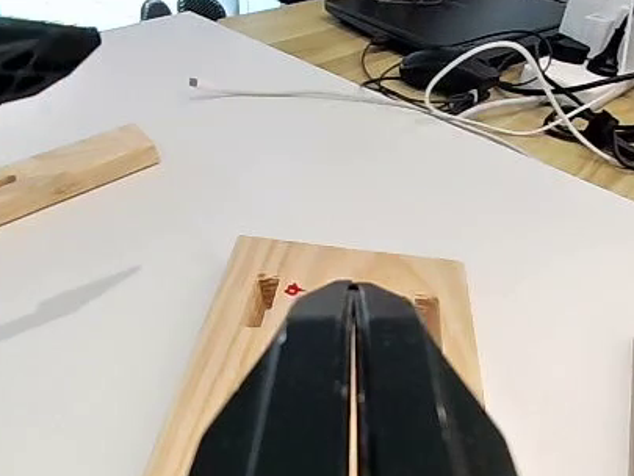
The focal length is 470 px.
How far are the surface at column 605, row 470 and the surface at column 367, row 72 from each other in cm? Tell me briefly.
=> ~46.3cm
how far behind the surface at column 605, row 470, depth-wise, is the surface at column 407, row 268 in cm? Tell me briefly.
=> Around 6.1cm, I think.
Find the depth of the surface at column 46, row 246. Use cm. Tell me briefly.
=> 31.2cm or so.
